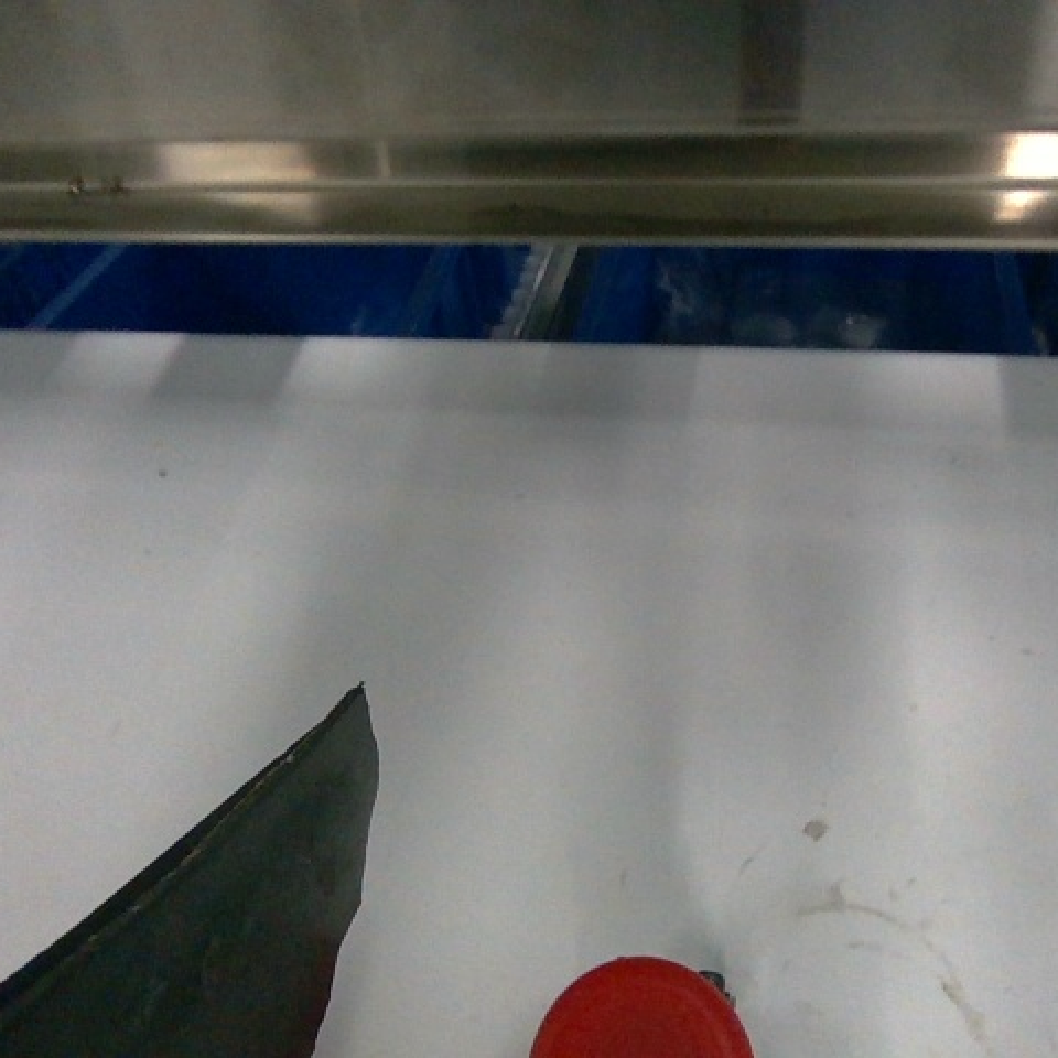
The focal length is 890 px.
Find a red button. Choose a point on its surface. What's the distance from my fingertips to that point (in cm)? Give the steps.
Where the fingertips would meet: at (732, 748), depth ≈ 10.0 cm
Red button: at (638, 1008), depth ≈ 14.5 cm
Ahead = object depth - fingertip depth = 14.5 - 10.0 = 4.5 cm
Right of the fingertips ≈ -1.2 cm
Down from the fingertips ≈ 5.3 cm
Total distance = sqrt(ahead^2 + right^2 + down^2) = sqrt(4.5^2 + (-1.2)^2 + 5.3^2) = 7.1 cm
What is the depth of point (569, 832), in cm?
23.3
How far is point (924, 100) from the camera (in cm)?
19.7
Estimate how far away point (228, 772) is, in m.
0.25
